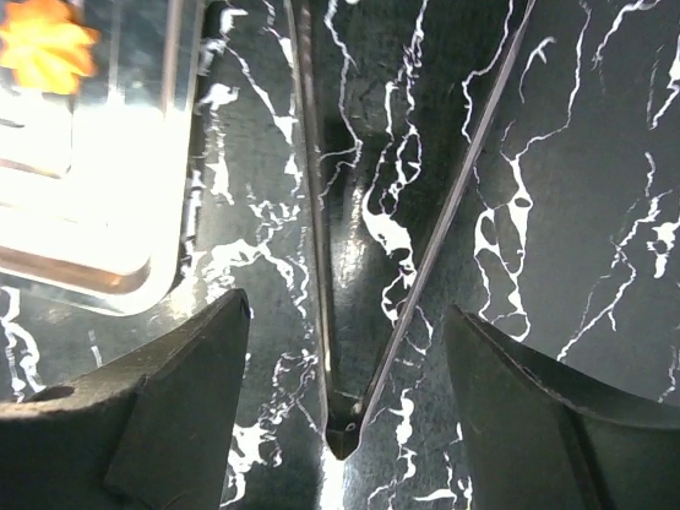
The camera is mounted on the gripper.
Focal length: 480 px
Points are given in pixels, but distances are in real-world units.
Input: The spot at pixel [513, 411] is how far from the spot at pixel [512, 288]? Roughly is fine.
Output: The real-world distance between the spot at pixel [512, 288] and the spot at pixel [513, 411] is approximately 6 inches.
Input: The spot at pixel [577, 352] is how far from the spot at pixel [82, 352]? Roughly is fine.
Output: The real-world distance between the spot at pixel [82, 352] and the spot at pixel [577, 352] is approximately 11 inches.
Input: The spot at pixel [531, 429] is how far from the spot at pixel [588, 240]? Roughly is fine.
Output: The real-world distance between the spot at pixel [588, 240] and the spot at pixel [531, 429] is approximately 7 inches.
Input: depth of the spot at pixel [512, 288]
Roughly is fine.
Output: The spot at pixel [512, 288] is at a depth of 9 inches.
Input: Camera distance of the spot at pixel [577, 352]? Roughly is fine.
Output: The depth of the spot at pixel [577, 352] is 9 inches.
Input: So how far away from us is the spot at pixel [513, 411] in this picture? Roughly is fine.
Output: The z-distance from the camera to the spot at pixel [513, 411] is 3 inches.
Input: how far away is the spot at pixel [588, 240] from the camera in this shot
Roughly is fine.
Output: The estimated depth of the spot at pixel [588, 240] from the camera is 9 inches.
